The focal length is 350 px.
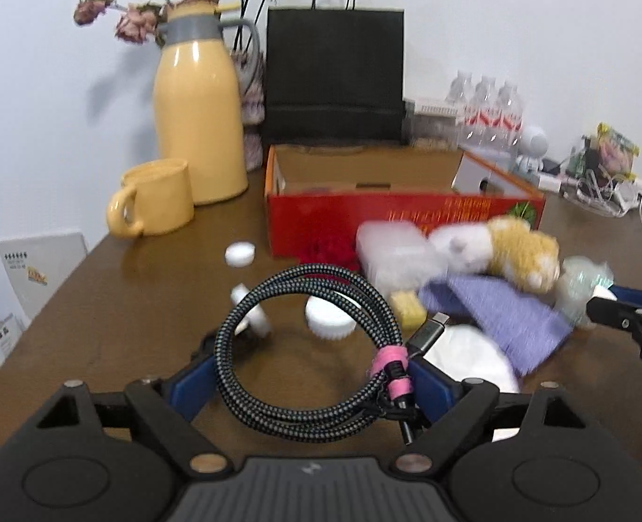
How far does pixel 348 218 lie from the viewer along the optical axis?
34.0 cm

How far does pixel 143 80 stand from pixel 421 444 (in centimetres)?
83.7

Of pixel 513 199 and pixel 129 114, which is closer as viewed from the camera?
pixel 513 199

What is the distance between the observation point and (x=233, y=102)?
0.47m

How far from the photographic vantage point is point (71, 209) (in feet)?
2.52

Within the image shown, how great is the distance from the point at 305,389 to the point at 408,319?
9.9cm

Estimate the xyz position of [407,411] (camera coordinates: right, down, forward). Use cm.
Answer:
(3.3, 5.7, 12.1)

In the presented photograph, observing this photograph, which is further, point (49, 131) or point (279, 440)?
point (49, 131)

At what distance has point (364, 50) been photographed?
54.6 centimetres

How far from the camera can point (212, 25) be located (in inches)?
16.14

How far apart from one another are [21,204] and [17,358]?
0.85 m

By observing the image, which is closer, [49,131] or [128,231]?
[128,231]

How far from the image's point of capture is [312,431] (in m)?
0.12

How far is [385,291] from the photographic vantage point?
28.5cm

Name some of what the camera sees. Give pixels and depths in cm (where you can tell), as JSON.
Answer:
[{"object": "coiled braided cable", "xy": [312, 353]}, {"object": "red box", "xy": [405, 205], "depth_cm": 33.9}, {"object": "brown table", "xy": [124, 316], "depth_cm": 27.5}, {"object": "pink tie", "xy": [400, 387]}]

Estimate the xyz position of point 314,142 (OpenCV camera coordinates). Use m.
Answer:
(-0.011, -0.222, 0.630)

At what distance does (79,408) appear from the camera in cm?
6.8

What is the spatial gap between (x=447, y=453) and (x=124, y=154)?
2.863ft
